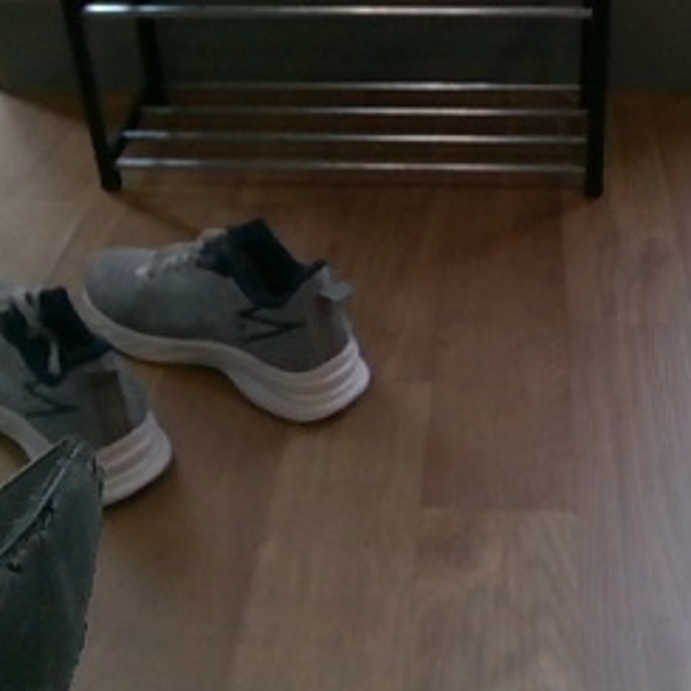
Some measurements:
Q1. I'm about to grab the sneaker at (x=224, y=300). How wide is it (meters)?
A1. about 0.113 m

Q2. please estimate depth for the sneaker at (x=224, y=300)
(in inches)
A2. about 33.7 in

